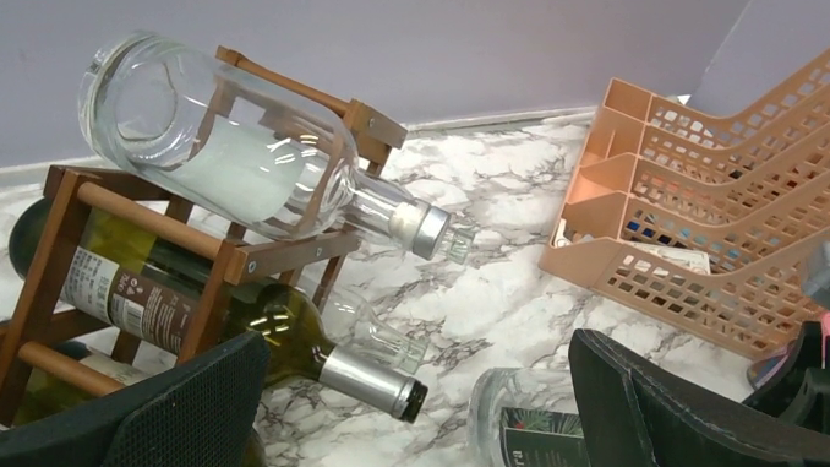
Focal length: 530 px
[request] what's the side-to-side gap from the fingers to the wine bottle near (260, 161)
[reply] I need to move sideways to line up with the wine bottle near (260, 161), and the move is 10.4 centimeters to the left.
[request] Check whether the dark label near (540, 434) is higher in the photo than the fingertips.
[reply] No.
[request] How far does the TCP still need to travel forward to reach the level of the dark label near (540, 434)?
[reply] In the pointing direction, the distance still to close between the jaws and the dark label near (540, 434) is 8.1 centimeters.
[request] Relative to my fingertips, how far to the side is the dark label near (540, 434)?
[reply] To be in line with the dark label near (540, 434), the fingertips should slide 8.1 centimeters to the right.
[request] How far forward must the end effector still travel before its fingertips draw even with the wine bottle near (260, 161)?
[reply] The forward offset of the wine bottle near (260, 161) from the gripper's fingertips along the approach axis is 18.2 centimeters.
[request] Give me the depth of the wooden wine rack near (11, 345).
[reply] In this image, the depth of the wooden wine rack is roughly 30.9 centimeters.
